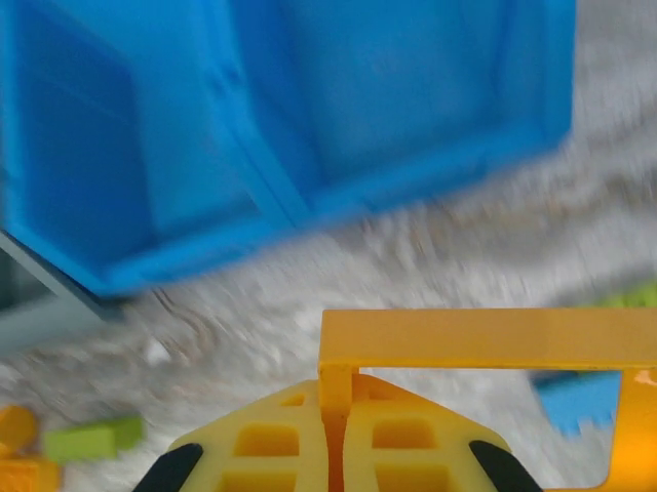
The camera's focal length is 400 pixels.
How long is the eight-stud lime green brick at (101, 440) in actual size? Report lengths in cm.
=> Approximately 7.0 centimeters.
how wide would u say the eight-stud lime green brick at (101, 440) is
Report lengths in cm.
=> Close to 2.4 centimeters.
